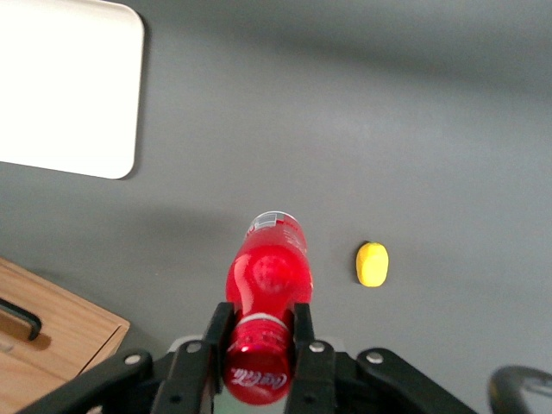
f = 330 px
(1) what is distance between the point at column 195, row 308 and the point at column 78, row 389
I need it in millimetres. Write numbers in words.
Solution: Five hundred forty-five millimetres.
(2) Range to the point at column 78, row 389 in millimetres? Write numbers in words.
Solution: Ninety-one millimetres.
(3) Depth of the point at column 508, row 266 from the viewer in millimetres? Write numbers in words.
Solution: Six hundred thirteen millimetres.
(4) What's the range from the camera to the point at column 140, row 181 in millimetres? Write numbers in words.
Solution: Five hundred fifty-seven millimetres.
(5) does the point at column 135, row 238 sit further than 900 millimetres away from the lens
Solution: Nope.
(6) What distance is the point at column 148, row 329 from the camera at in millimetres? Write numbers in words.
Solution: Six hundred fifteen millimetres.
